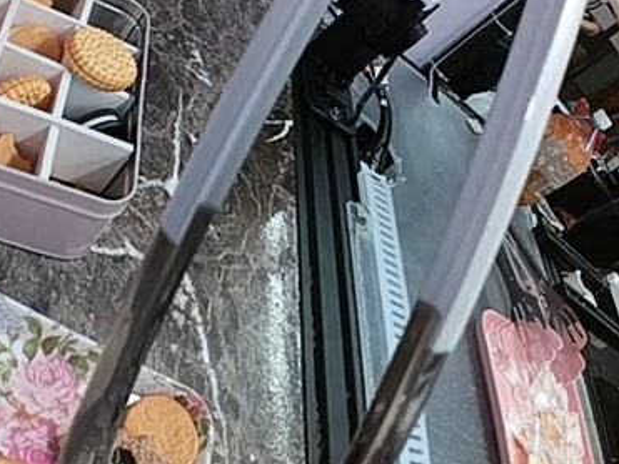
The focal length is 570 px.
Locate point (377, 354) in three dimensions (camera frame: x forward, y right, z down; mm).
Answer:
(438, 54, 95)

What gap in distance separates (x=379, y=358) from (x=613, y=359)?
796mm

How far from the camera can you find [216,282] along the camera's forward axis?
0.37 meters

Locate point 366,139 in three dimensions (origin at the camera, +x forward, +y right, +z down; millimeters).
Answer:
(618, 62, -101)

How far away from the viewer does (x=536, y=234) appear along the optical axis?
0.86 m

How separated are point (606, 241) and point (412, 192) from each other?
1290 mm

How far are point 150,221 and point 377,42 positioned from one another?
1.062 feet

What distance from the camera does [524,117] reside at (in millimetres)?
68

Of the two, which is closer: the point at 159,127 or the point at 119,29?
the point at 119,29

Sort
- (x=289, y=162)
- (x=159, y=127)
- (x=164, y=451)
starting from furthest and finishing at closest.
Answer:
(x=289, y=162), (x=159, y=127), (x=164, y=451)

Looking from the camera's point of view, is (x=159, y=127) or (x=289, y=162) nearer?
(x=159, y=127)

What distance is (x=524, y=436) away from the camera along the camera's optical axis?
1.675 feet

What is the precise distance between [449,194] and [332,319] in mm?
341

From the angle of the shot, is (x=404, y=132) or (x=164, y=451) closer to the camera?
(x=164, y=451)

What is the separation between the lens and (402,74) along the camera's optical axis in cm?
82.0

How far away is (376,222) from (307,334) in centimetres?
17.5

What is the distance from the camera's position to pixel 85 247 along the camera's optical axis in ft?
0.96

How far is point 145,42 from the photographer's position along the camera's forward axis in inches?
13.69

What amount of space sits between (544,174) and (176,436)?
71.3cm

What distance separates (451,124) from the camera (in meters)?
0.85

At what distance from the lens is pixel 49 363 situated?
25.5 cm

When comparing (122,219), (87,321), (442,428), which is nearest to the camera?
(87,321)

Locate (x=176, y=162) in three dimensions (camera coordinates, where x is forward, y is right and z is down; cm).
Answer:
(39.6, -9.4, -4.9)
